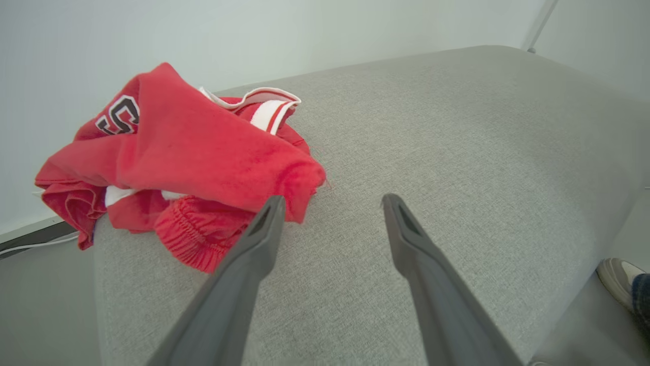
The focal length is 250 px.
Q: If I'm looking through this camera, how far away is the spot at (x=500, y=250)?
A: The camera is 0.210 m from the spot at (x=500, y=250).
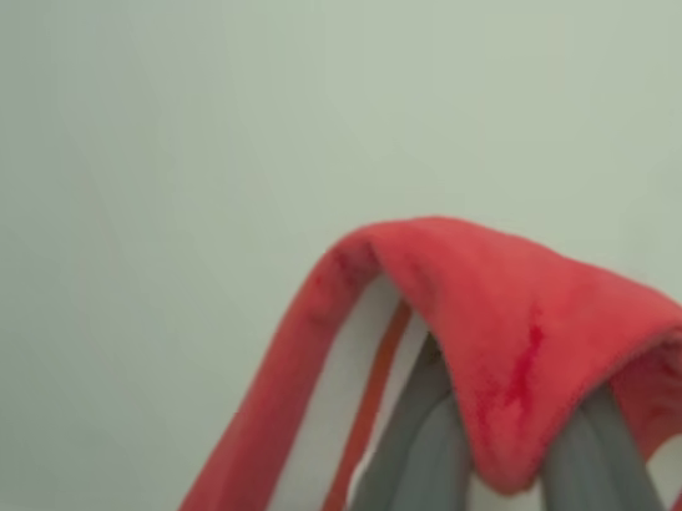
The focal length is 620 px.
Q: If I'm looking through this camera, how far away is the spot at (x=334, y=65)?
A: The camera is 0.589 m from the spot at (x=334, y=65).
